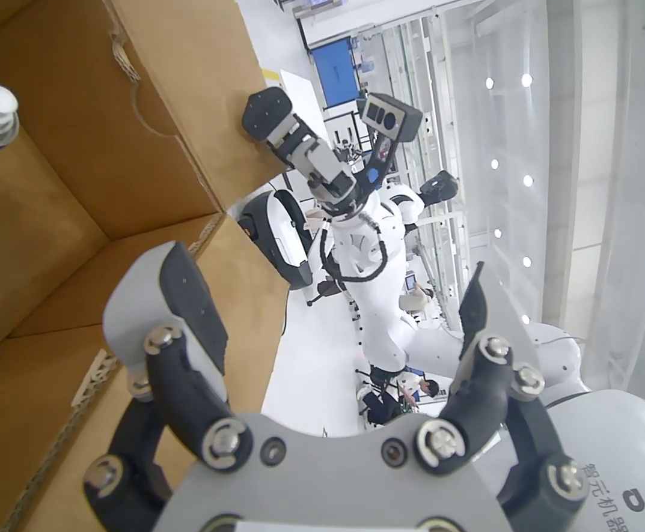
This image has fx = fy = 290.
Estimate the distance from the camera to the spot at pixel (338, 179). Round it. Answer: Looks like 0.31 meters.
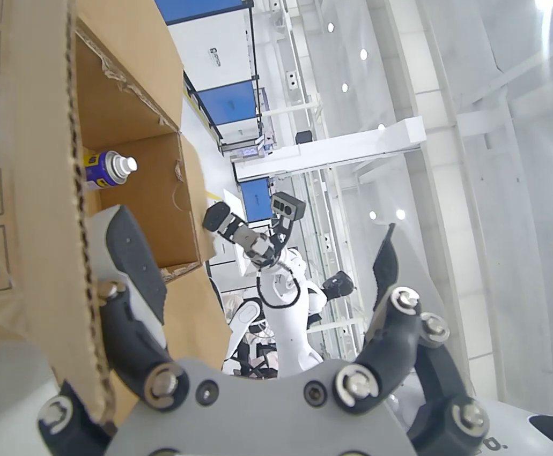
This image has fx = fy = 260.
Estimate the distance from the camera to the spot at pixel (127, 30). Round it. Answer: Looks like 0.24 meters.
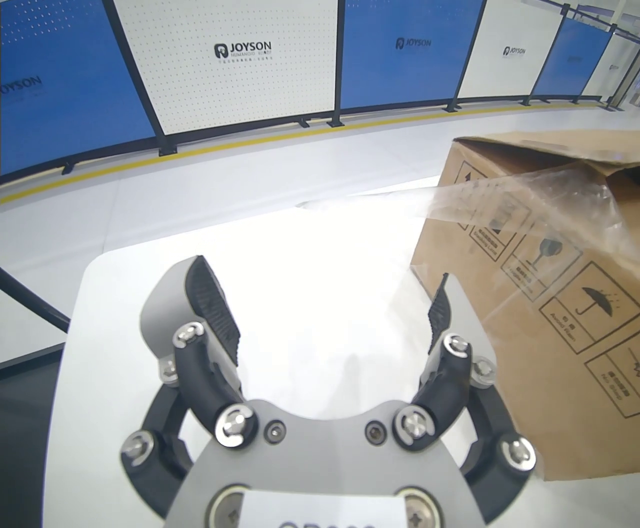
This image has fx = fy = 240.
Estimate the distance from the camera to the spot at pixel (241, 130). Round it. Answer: Looks like 2.00 meters.
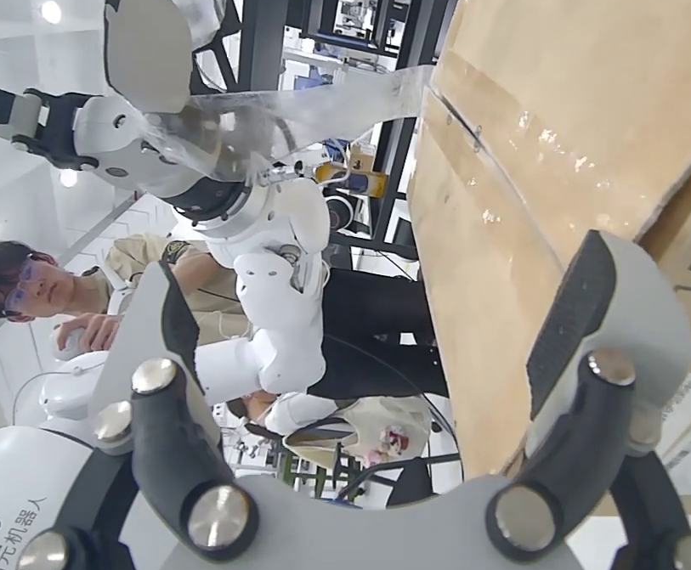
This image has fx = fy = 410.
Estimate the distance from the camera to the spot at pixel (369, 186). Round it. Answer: Looks like 0.95 meters.
